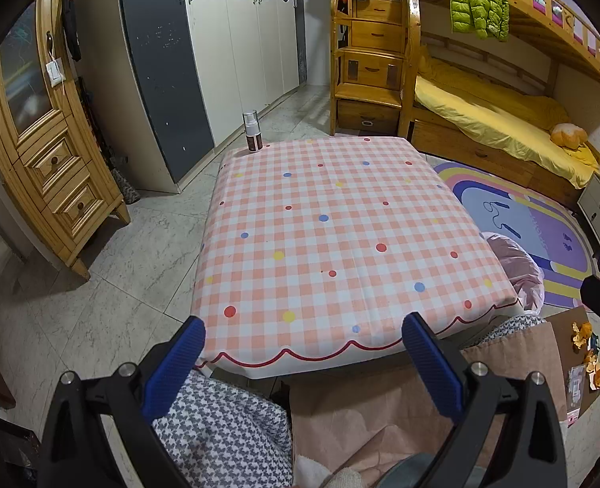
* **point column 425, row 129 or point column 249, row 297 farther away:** Point column 425, row 129.
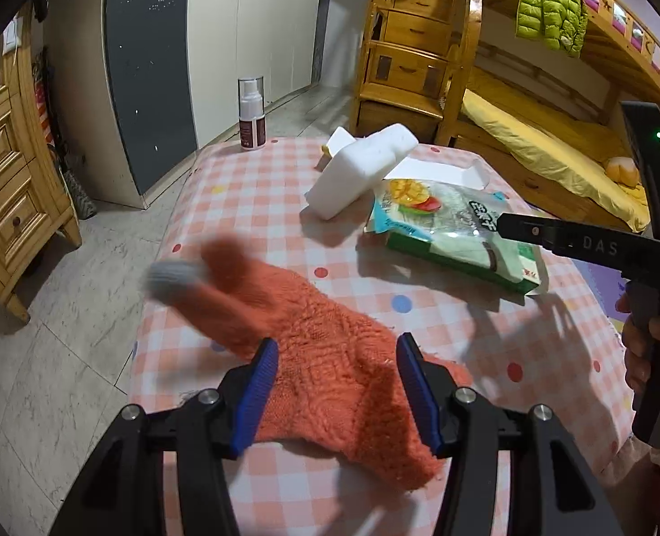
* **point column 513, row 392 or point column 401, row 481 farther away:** Point column 513, row 392.
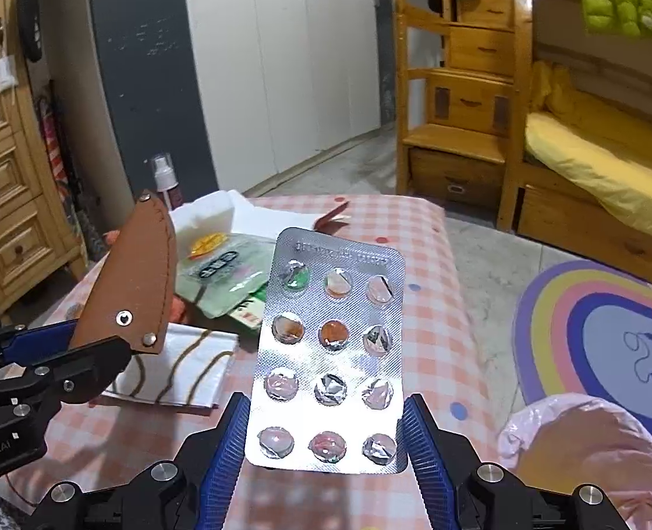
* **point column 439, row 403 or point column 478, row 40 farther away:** Point column 478, row 40.
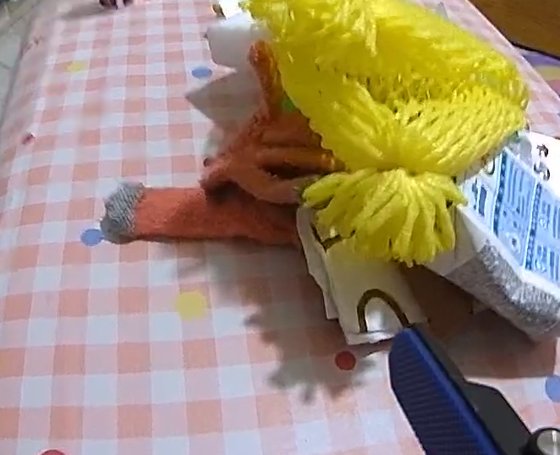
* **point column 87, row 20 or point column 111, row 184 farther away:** Point column 87, row 20.
